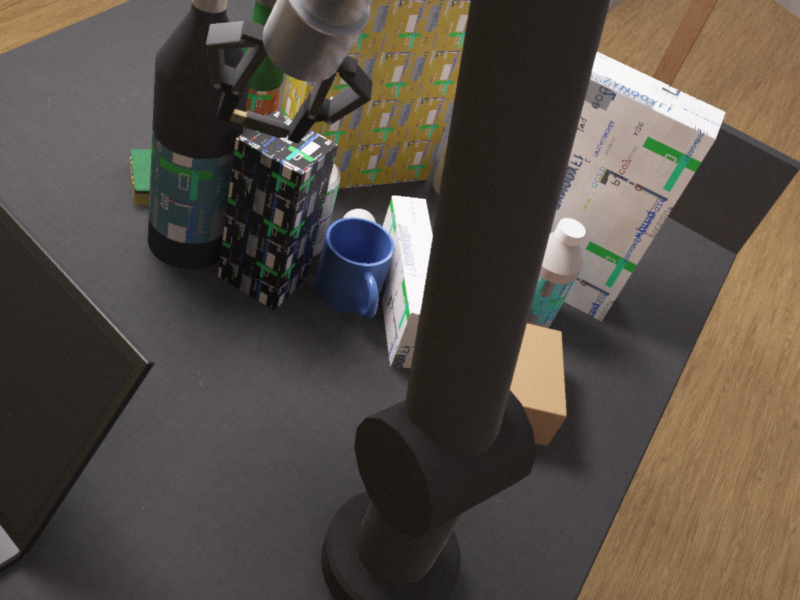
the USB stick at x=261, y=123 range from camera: 704 mm
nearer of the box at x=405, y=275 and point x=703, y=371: the box at x=405, y=275
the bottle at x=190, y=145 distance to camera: 815 mm
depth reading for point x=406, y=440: 570 mm
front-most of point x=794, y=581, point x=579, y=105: point x=579, y=105
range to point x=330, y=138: 1021 mm
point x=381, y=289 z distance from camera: 983 mm
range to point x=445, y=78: 1025 mm
